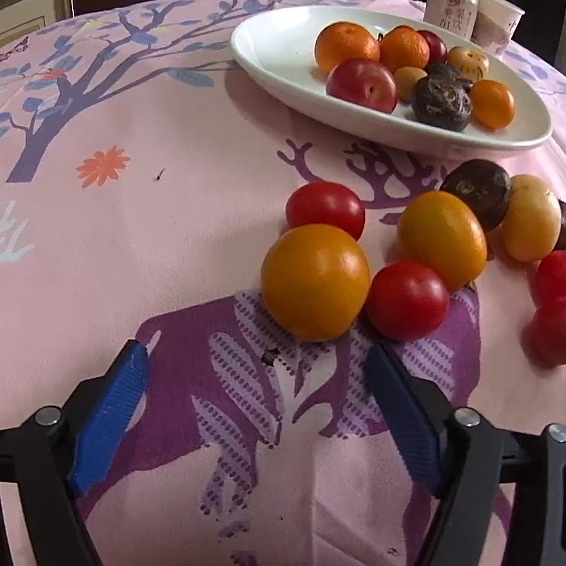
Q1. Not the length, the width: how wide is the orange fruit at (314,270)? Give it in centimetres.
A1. 3.5cm

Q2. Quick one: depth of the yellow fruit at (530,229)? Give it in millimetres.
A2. 123mm

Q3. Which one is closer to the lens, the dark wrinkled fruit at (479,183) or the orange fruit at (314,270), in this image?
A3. the orange fruit

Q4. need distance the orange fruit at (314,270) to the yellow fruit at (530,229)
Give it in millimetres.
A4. 109mm

